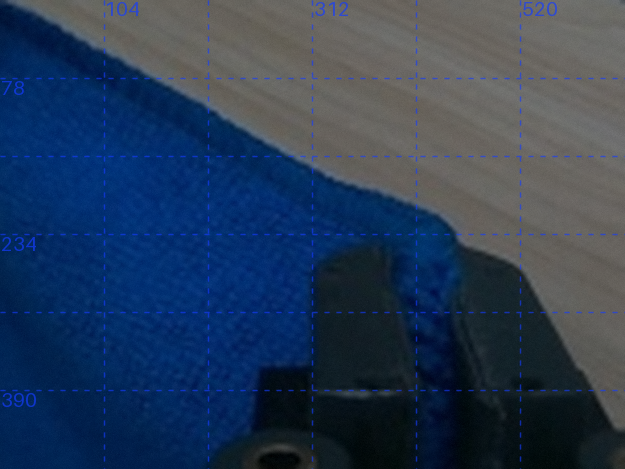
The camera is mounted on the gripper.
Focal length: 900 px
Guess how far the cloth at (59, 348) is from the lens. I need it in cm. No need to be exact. 14
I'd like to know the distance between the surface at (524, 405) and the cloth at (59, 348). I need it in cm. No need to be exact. 9
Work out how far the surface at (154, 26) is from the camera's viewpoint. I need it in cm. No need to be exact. 36
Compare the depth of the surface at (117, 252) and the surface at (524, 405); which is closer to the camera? surface at (524, 405)
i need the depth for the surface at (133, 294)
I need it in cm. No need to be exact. 14
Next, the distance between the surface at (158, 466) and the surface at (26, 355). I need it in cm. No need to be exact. 3
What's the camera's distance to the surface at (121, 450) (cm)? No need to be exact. 14
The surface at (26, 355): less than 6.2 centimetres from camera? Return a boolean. false
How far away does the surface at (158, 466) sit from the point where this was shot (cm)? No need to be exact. 13
